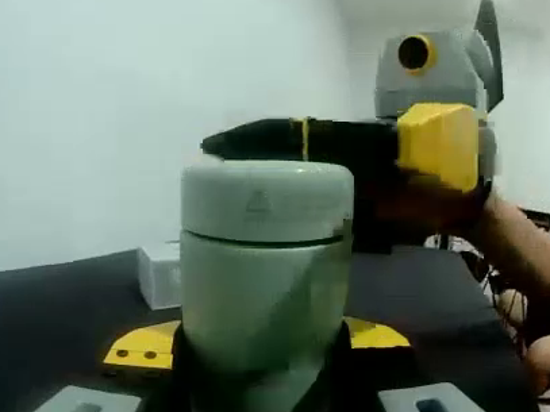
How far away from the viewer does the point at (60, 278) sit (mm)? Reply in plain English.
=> The camera sees the point at (60, 278) at a depth of 336 millimeters.
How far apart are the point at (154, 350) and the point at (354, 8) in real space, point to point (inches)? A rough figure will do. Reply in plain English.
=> The distance from the point at (154, 350) to the point at (354, 8) is 103 inches.
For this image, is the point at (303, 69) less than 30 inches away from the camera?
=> No
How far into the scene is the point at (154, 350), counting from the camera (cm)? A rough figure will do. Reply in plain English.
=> From where the picture was taken, the point at (154, 350) is about 8 centimeters away.
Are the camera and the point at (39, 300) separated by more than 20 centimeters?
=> Yes
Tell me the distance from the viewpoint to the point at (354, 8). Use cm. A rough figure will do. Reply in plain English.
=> The camera is separated from the point at (354, 8) by 193 centimeters.
